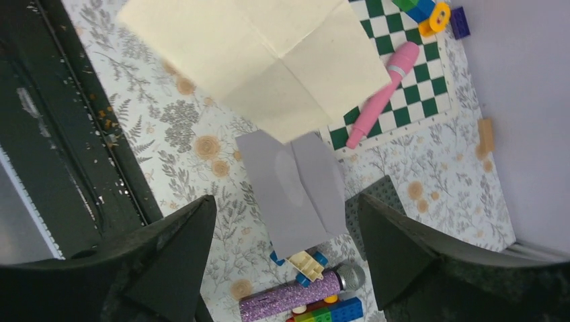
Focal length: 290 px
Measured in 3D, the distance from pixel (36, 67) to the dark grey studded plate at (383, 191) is 612 millimetres.
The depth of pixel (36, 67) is 414 millimetres.
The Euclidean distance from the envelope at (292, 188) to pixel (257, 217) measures 85 millimetres.
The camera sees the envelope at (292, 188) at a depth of 502 millimetres.
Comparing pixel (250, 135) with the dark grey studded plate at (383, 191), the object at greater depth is the dark grey studded plate at (383, 191).
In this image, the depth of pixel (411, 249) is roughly 85 millimetres.
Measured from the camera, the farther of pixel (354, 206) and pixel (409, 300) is pixel (354, 206).
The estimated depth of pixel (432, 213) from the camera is 633 millimetres.
